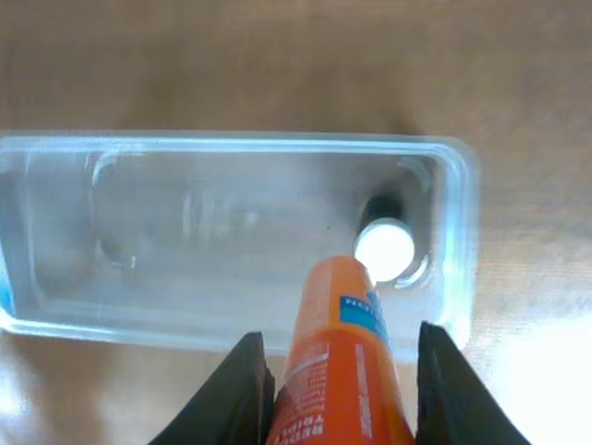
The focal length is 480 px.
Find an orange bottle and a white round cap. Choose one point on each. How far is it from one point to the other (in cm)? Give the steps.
Orange bottle: at (341, 414), depth: about 7.5 cm
White round cap: at (383, 243), depth: about 27.0 cm
Gap in the image plane: about 3.1 cm
Depth gap = 27.0 - 7.5 = 19.5 cm
Distance = sqrt(gap in the image plane^2 + depth gap^2) = sqrt(3.1^2 + 19.5^2) = 19.7 cm
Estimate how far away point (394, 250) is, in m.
0.269
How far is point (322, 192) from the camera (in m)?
0.390
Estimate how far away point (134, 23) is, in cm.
40.0
